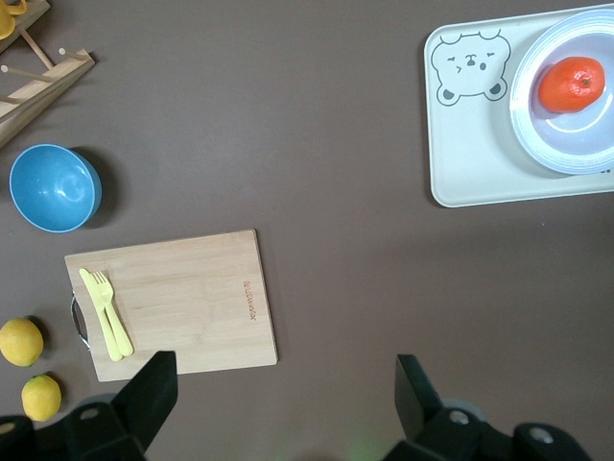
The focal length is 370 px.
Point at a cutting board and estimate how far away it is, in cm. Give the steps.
Pixel: (190, 298)
Edges: (85, 321), (265, 296)
Apparent size = √((265 - 85)² + (321 - 296)²) = 182 px
Real size ≈ 32.4 cm
Distance = focal length · real size / apparent size = 370 · 32.4 / 182 = 65.9 cm
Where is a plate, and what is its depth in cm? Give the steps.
Pixel: (570, 143)
Edges: (561, 21), (561, 172)
Apparent size = 172 - 21 = 151 px
Real size ≈ 21.5 cm
Distance = focal length · real size / apparent size = 370 · 21.5 / 151 = 52.7 cm
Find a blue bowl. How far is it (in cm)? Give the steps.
Pixel: (56, 189)
Edges: (35, 225), (72, 152)
Apparent size = √((72 - 35)² + (225 - 152)²) = 82 px
Real size ≈ 13.0 cm
Distance = focal length · real size / apparent size = 370 · 13.0 / 82 = 58.7 cm
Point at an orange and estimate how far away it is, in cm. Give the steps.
Pixel: (572, 85)
Edges: (571, 57), (571, 111)
Apparent size = 111 - 57 = 54 px
Real size ≈ 7.3 cm
Distance = focal length · real size / apparent size = 370 · 7.3 / 54 = 50.0 cm
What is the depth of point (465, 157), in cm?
57.4
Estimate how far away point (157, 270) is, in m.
0.620
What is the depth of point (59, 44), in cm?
57.2
